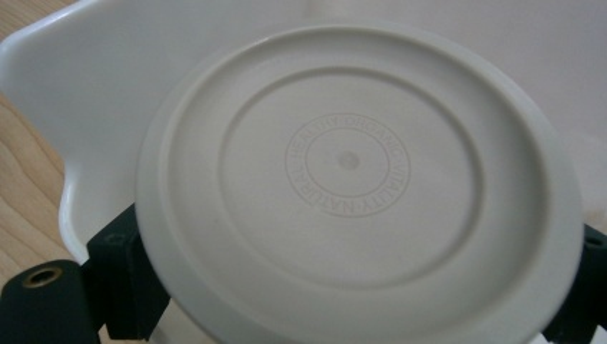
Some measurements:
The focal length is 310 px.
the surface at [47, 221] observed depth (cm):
14.7
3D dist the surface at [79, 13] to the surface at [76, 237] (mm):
61
